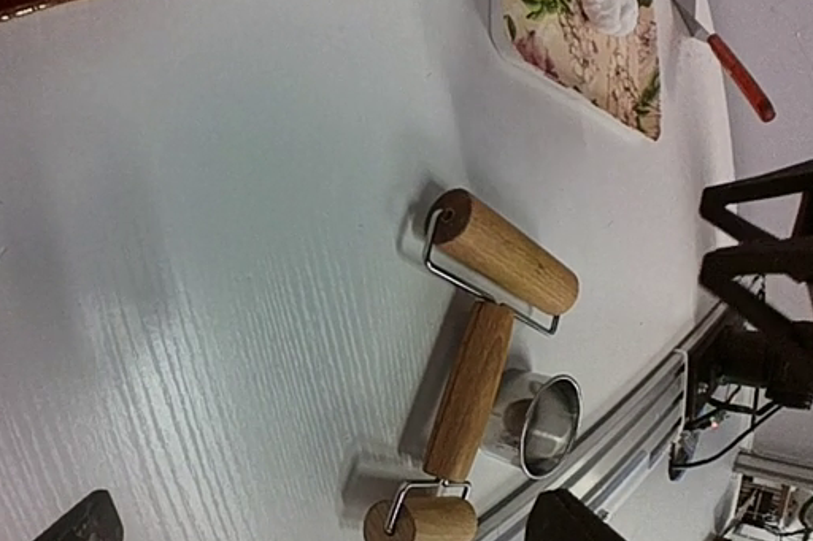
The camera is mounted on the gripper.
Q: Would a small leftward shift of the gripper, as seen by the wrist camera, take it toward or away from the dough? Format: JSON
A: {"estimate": "away from"}
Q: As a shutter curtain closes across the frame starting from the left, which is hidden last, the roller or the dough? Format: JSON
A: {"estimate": "the dough"}
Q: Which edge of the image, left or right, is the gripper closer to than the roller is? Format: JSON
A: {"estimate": "left"}
